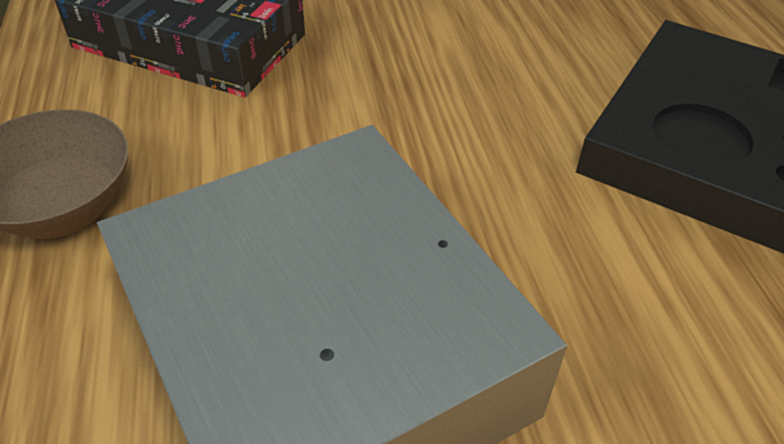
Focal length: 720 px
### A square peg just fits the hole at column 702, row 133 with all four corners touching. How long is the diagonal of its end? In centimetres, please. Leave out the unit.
5.2

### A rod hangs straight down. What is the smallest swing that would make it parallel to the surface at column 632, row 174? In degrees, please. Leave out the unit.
0

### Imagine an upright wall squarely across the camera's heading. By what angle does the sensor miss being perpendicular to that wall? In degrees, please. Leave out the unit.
43

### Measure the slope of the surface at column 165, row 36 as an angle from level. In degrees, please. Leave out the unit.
90

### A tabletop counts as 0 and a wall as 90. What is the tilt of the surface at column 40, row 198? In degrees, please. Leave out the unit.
0

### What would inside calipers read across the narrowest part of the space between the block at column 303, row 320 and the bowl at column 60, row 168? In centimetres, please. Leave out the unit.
4.0

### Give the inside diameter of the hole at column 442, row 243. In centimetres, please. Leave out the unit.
0.4

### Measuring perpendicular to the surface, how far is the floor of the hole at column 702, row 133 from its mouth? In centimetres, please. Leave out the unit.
0.5

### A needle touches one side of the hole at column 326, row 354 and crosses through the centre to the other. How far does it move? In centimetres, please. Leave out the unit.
0.5

